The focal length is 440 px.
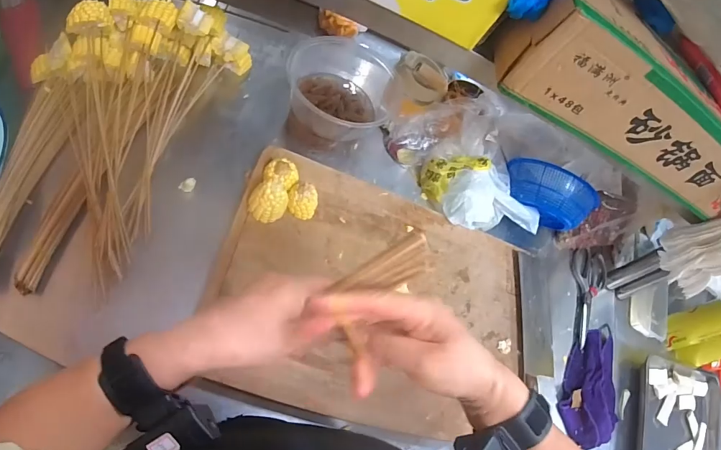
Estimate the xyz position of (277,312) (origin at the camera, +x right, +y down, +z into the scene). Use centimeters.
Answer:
(-5.8, 6.1, 30.1)

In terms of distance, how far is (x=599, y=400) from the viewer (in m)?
0.67

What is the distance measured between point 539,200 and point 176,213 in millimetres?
566

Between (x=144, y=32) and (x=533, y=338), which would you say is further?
(x=533, y=338)

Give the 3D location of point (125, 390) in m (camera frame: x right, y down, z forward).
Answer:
(-0.157, 0.109, 0.250)

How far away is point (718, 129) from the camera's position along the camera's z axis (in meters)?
0.38

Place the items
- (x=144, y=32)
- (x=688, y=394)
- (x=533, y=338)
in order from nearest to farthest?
(x=144, y=32) < (x=533, y=338) < (x=688, y=394)

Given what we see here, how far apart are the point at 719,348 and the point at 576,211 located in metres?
0.59

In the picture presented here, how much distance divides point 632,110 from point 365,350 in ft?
1.23

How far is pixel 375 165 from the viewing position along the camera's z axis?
71.5cm

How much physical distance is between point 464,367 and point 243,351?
0.15 meters

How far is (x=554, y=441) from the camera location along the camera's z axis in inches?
11.93

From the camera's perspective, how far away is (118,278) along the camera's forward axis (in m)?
0.47

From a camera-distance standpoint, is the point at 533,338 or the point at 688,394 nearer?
the point at 533,338

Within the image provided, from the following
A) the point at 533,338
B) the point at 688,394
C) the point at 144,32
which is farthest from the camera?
the point at 688,394

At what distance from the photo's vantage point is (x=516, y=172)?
0.75 meters

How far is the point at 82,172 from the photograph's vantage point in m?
0.48

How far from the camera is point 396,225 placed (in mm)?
642

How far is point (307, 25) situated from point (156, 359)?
2.405 ft

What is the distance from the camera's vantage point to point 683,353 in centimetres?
83.6

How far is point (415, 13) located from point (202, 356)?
0.38 m

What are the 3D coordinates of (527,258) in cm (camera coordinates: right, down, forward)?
(29.2, 5.9, 73.8)
